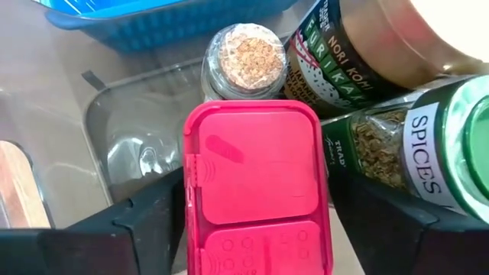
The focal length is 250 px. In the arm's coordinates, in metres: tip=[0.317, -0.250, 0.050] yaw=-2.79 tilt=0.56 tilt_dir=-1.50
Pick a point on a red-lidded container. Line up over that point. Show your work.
Red-lidded container: at (257, 183)
Where the gripper would land: (267, 178)
Offset right in the image ≈ -0.011 m
Offset up in the image ≈ -0.002 m
Image right, in the arm's axes = (cos(yaw), sin(yaw)) = (cos(-2.79), sin(-2.79)) = (-0.939, -0.344)
Image up, in the arm's axes = (-sin(yaw), cos(yaw)) = (0.344, -0.939)
Move = offset right · image right + offset up · image up = -0.011 · (-0.939, -0.344) + (-0.002) · (0.344, -0.939) = (0.010, 0.006) m
Target = tip + move = (0.317, -0.250) + (0.010, 0.006) = (0.327, -0.244) m
Length of the move = √(0.010² + 0.006²) = 0.012 m
Lined up to begin with (within 0.02 m)? 0.012 < 0.02, so yes
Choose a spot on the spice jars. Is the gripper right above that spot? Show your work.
Spice jars: at (404, 145)
Where the gripper would land: (267, 178)
Offset right in the image ≈ 0.034 m
Offset up in the image ≈ 0.010 m
Image right, in the arm's axes = (cos(yaw), sin(yaw)) = (cos(-2.79), sin(-2.79)) = (-0.939, -0.344)
Image up, in the arm's axes = (-sin(yaw), cos(yaw)) = (0.344, -0.939)
Move = offset right · image right + offset up · image up = 0.034 · (-0.939, -0.344) + 0.010 · (0.344, -0.939) = (-0.028, -0.021) m
Target = tip + move = (0.317, -0.250) + (-0.028, -0.021) = (0.289, -0.271) m
Length of the move = √((-0.028)² + (-0.021)²) = 0.035 m
Lined up (within 0.02 m)? 0.035 ≥ 0.02, so no
